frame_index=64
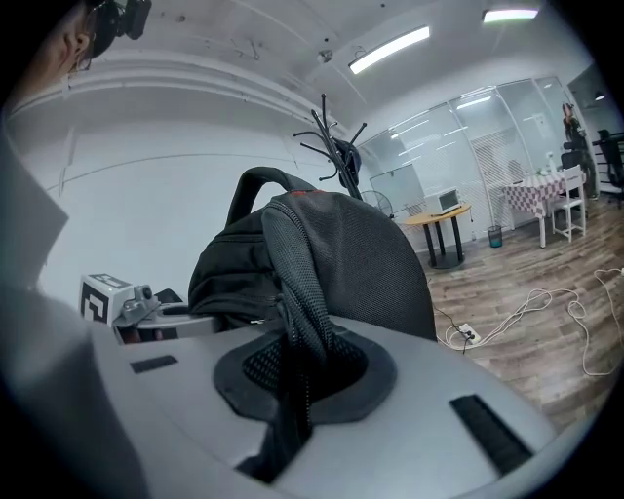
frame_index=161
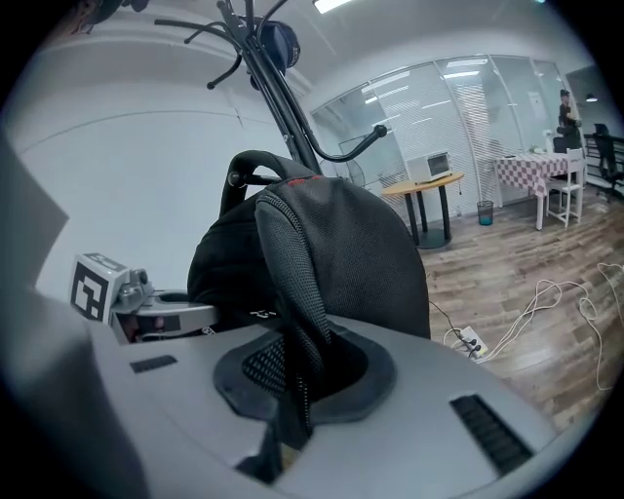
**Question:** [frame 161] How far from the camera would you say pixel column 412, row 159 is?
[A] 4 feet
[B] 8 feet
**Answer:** [A]

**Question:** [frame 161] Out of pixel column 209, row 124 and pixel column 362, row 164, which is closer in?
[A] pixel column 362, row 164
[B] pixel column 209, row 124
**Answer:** [B]

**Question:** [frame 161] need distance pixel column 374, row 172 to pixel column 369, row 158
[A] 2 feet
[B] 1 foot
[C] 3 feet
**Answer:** [B]

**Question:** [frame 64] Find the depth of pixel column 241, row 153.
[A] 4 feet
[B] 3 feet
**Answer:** [A]

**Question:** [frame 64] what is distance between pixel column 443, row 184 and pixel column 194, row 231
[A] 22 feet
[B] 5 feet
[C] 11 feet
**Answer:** [C]

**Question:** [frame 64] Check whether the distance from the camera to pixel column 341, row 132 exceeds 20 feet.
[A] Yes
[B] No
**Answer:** [B]

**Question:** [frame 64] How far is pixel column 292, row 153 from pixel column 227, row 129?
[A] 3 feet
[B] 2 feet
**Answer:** [A]

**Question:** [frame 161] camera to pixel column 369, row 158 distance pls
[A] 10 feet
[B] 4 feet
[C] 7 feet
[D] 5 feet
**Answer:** [C]

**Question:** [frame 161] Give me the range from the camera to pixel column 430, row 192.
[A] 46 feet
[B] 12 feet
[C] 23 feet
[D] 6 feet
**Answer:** [D]

